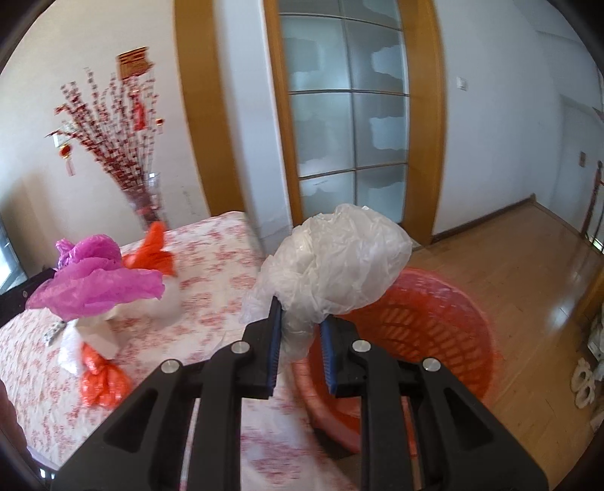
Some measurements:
The photo places point <260, 328> at a depth of nine centimetres.
In this image, the depth of point <489, 303> is roughly one hundred four centimetres.
From the viewpoint, point <214, 74> is farther than point <458, 413> by approximately sixty-one centimetres.
